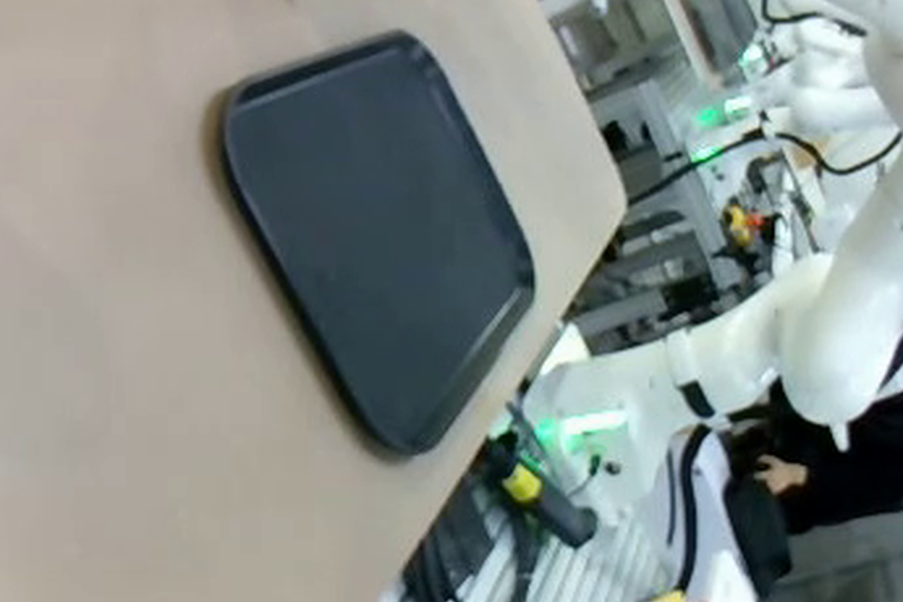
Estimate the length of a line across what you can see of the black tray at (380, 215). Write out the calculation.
Real size ≈ 26.7 cm
Opposite edges: (303, 63), (471, 397)
Apparent size = √((471 - 303)² + (397 - 63)²) = 374 px
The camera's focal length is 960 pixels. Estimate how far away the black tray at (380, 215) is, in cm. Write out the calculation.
Depth = focal length × real size / apparent size = 960 × 26.7 / 374 = 68.5 cm
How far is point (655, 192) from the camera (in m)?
2.548
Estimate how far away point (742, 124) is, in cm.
265.7
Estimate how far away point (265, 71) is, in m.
0.587
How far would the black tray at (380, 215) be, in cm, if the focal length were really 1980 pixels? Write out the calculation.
Depth = focal length × real size / apparent size = 1980 × 26.7 / 374 = 141.4 cm
